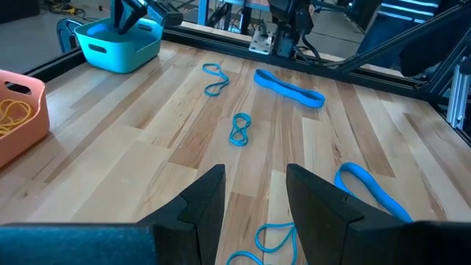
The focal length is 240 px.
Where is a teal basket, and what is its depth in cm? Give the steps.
Location: (116, 52)
Edge pixels: (80, 44), (158, 46)
Size in pixels = √((158 - 80)² + (46 - 44)²) = 78 px
True size ≈ 13.6 cm
Distance from the camera = focal length · true size / size in pixels = 240 · 13.6 / 78 = 41.8 cm
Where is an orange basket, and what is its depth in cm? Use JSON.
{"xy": [32, 131], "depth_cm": 25.4}
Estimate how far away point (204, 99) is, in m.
0.403
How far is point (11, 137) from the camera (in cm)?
23.1
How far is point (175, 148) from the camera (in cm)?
30.4
